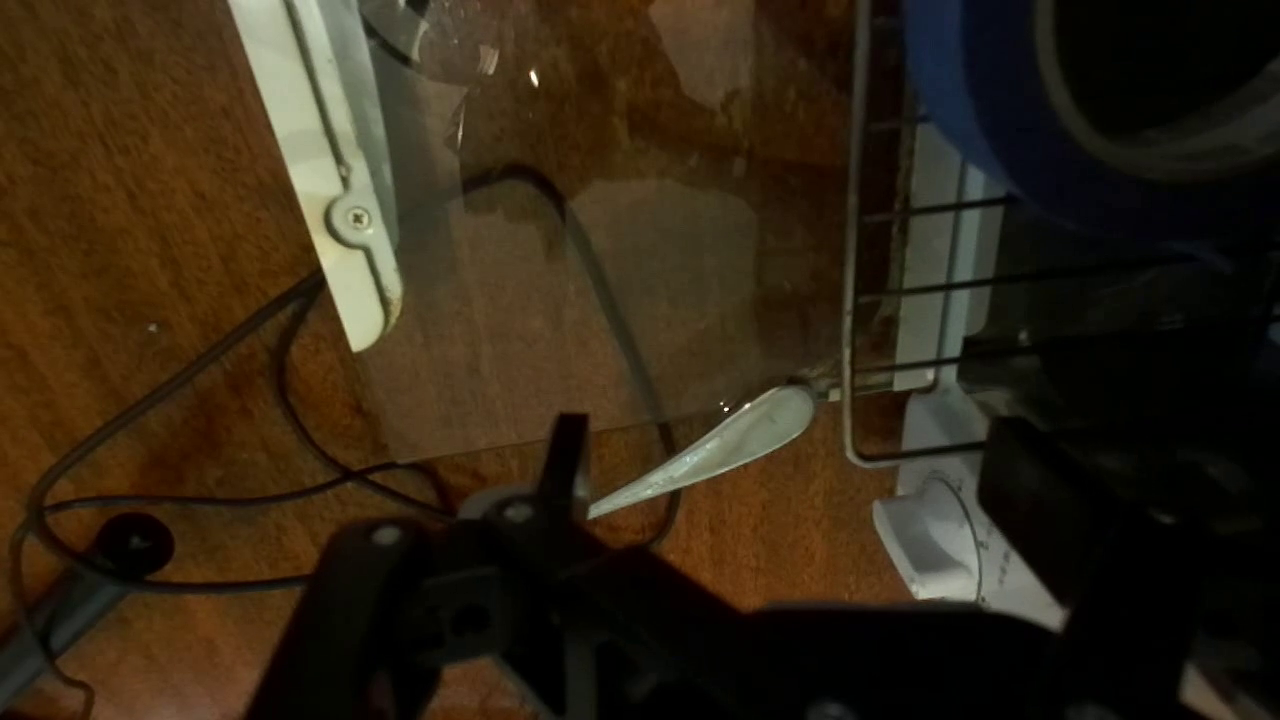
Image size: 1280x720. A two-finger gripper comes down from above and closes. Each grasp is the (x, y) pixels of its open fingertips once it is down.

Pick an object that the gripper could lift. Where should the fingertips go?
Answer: [[674, 408], [724, 480]]

